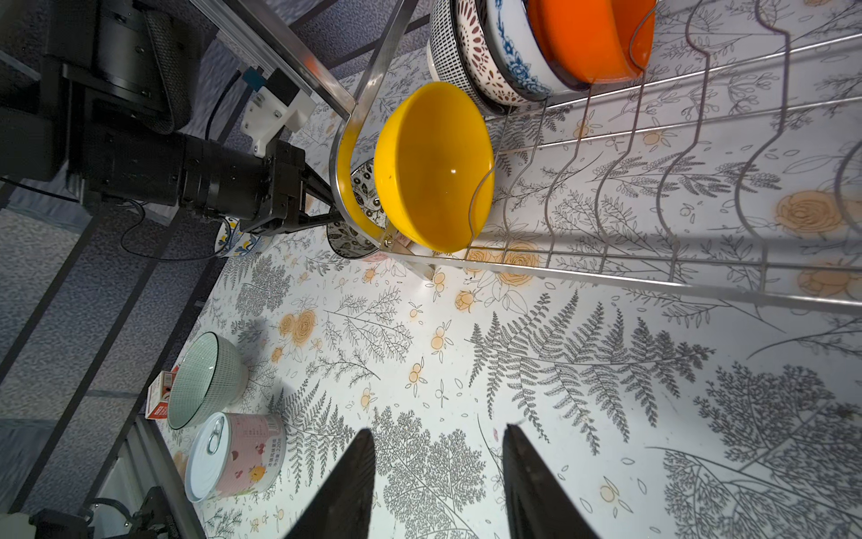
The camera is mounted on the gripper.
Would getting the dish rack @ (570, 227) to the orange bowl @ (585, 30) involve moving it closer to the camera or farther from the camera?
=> closer
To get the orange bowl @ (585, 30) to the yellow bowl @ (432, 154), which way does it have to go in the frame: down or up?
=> down
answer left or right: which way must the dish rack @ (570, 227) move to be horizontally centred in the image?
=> left
